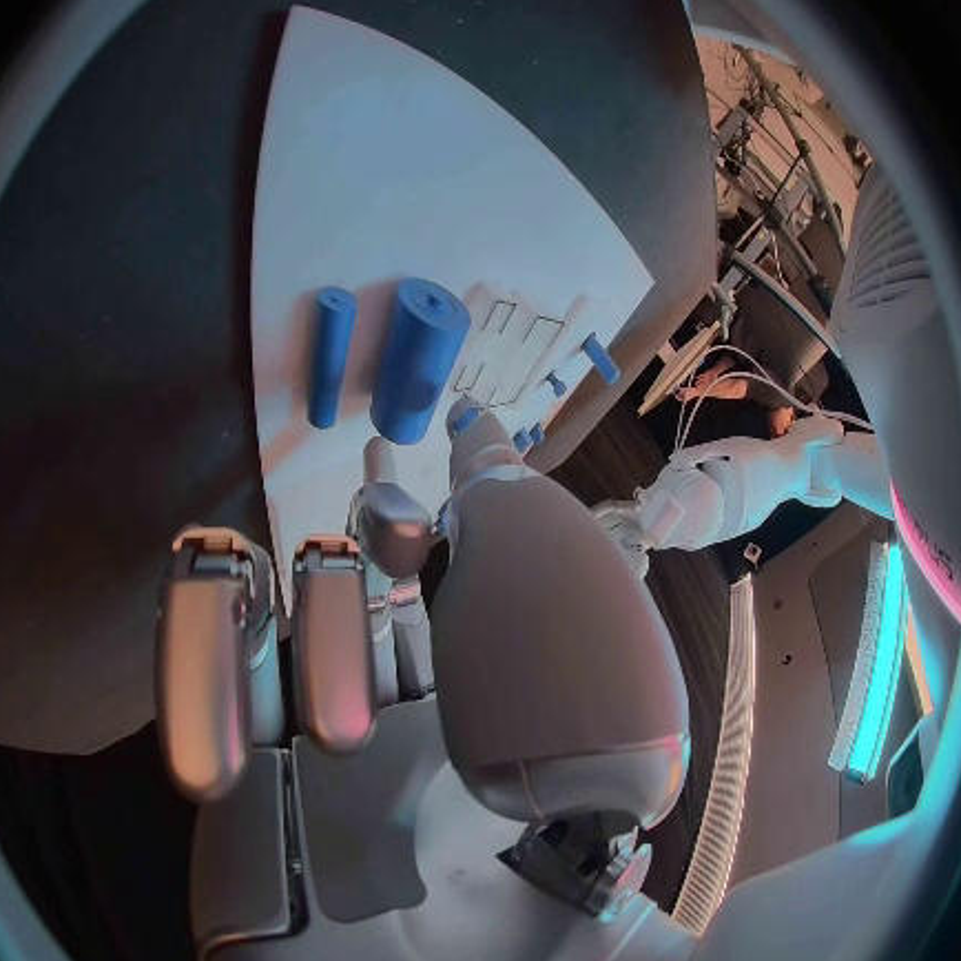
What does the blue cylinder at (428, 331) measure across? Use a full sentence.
The true width of the blue cylinder at (428, 331) is 2.8 cm.

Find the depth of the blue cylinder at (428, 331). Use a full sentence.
From the lens, the blue cylinder at (428, 331) is about 10.3 cm away.

